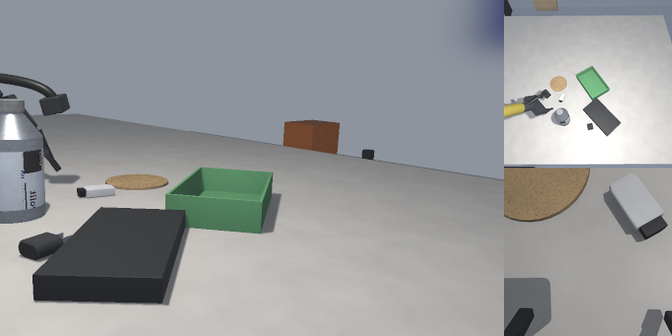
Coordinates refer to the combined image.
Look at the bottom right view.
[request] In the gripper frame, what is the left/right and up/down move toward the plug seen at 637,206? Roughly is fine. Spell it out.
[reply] Three centimetres to the right; six centimetres up.
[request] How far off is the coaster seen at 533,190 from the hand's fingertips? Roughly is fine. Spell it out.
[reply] Eleven centimetres.
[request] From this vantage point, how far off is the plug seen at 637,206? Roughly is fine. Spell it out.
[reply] Eleven centimetres.
